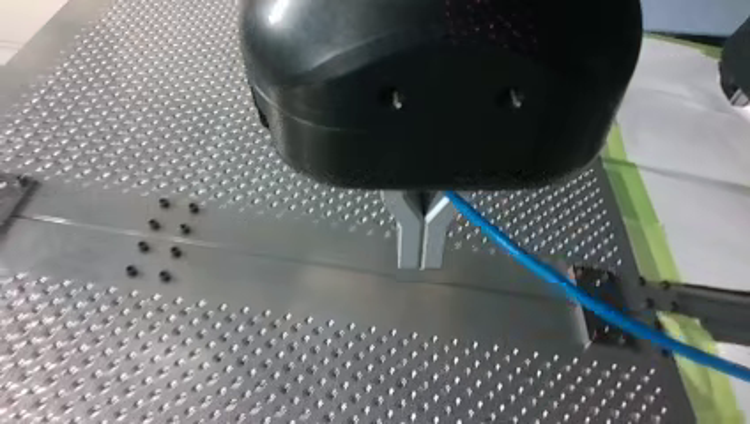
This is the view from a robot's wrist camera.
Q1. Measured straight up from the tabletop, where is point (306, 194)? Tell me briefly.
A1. Its height is 0.0 cm.

